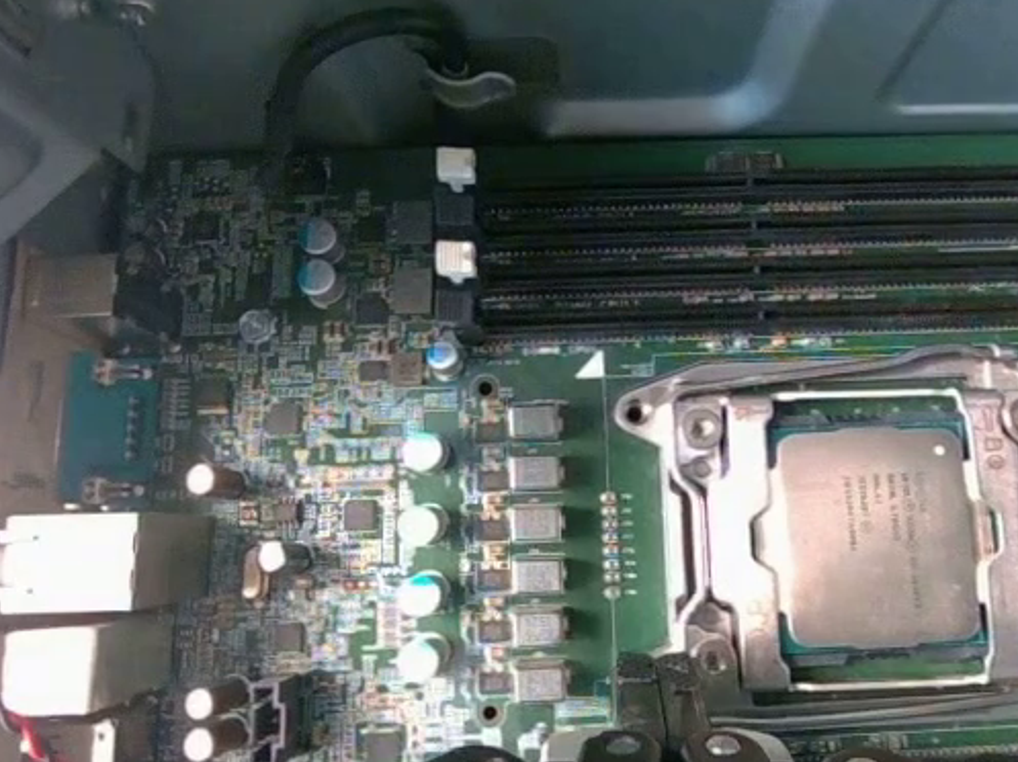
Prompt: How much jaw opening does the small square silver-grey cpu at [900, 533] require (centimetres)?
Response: 4.4cm

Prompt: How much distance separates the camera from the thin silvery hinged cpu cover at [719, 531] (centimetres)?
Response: 16.4cm

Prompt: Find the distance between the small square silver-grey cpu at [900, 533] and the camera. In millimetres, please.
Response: 163mm

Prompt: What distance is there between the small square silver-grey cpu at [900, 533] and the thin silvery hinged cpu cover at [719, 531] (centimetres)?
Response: 3.6cm

